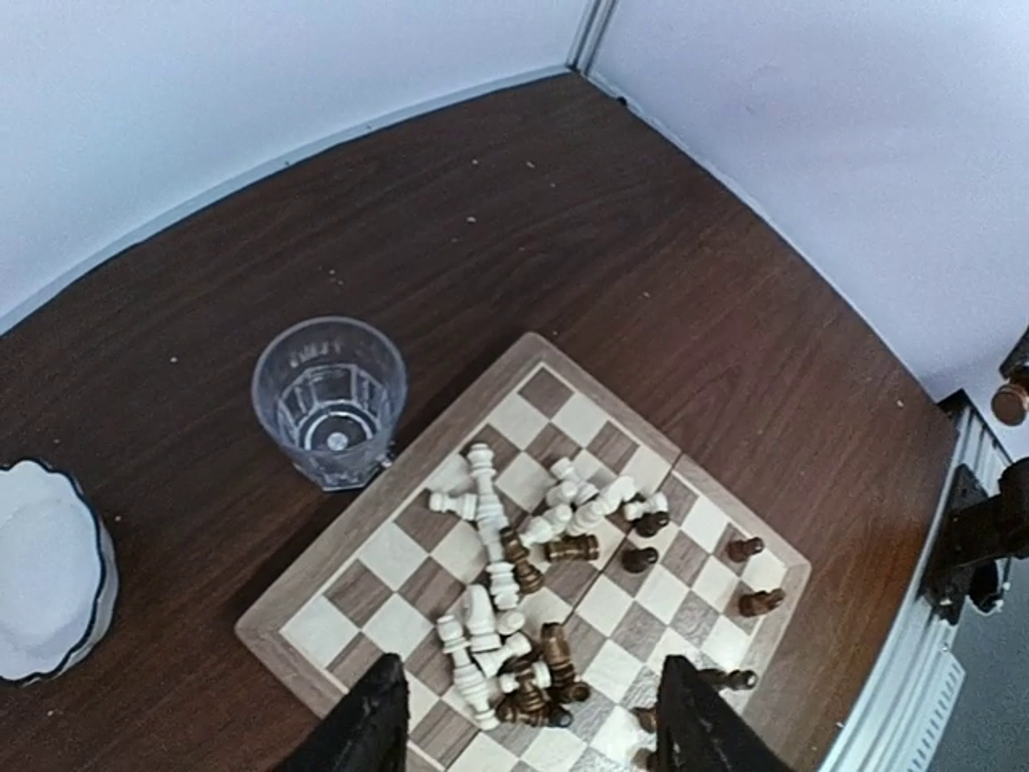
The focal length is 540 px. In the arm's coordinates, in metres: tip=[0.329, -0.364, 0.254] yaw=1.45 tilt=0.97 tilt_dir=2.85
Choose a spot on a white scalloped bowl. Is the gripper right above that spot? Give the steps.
White scalloped bowl: at (81, 583)
Going straight down, the gripper lands at: (442, 682)
Offset right in the picture ≈ -0.236 m
Offset up in the picture ≈ 0.022 m
Picture right, in the arm's axes = (cos(yaw), sin(yaw)) = (cos(1.45), sin(1.45)) = (0.121, 0.993)
Picture up, in the arm's axes = (-sin(yaw), cos(yaw)) = (-0.993, 0.121)
Move = offset right * picture right + offset up * picture up = -0.236 * (0.121, 0.993) + 0.022 * (-0.993, 0.121) = (-0.050, -0.232) m
Target = tip + move = (0.329, -0.364) + (-0.050, -0.232) = (0.279, -0.596) m
Distance to move = sqrt((-0.050)^2 + (-0.232)^2) = 0.237 m
Lined up (within 0.02 m)? 0.237 >= 0.02, so no
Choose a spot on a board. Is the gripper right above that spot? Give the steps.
Board: at (391, 566)
Going straight down, the gripper lands at: (442, 682)
Offset right in the picture ≈ -0.033 m
Offset up in the picture ≈ 0.065 m
Picture right, in the arm's axes = (cos(yaw), sin(yaw)) = (cos(1.45), sin(1.45)) = (0.121, 0.993)
Picture up, in the arm's axes = (-sin(yaw), cos(yaw)) = (-0.993, 0.121)
Move = offset right * picture right + offset up * picture up = -0.033 * (0.121, 0.993) + 0.065 * (-0.993, 0.121) = (-0.069, -0.025) m
Target = tip + move = (0.329, -0.364) + (-0.069, -0.025) = (0.260, -0.389) m
Distance to move = sqrt((-0.069)^2 + (-0.025)^2) = 0.073 m
Lined up (within 0.02 m)? 0.073 >= 0.02, so no
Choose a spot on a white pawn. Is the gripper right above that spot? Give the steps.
White pawn: at (516, 647)
Going straight down, the gripper lands at: (442, 682)
Offset right in the picture ≈ 0.040 m
Offset up in the picture ≈ 0.022 m
Picture right, in the arm's axes = (cos(yaw), sin(yaw)) = (cos(1.45), sin(1.45)) = (0.121, 0.993)
Picture up, in the arm's axes = (-sin(yaw), cos(yaw)) = (-0.993, 0.121)
Move = offset right * picture right + offset up * picture up = 0.040 * (0.121, 0.993) + 0.022 * (-0.993, 0.121) = (-0.017, 0.042) m
Target = tip + move = (0.329, -0.364) + (-0.017, 0.042) = (0.312, -0.322) m
Distance to move = sqrt((-0.017)^2 + 0.042^2) = 0.045 m
Lined up (within 0.02 m)? 0.045 >= 0.02, so no
